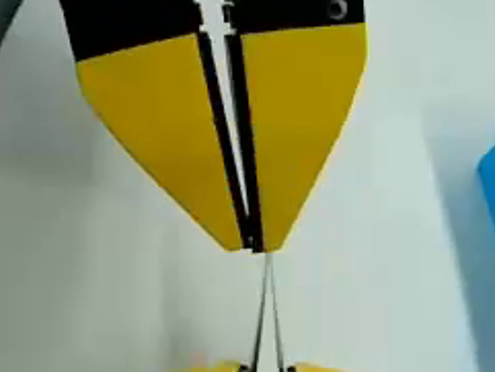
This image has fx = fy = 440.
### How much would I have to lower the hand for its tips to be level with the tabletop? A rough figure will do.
Approx. 18 mm

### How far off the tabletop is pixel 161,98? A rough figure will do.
Approx. 97 mm

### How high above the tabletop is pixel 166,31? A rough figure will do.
Approx. 106 mm

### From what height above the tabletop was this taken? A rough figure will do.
Approx. 154 mm

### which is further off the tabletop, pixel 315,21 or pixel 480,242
Pixel 315,21

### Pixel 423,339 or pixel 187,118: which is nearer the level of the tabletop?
Pixel 423,339

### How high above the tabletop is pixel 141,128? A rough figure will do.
Approx. 92 mm

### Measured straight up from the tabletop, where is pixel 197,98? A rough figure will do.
Approx. 97 mm

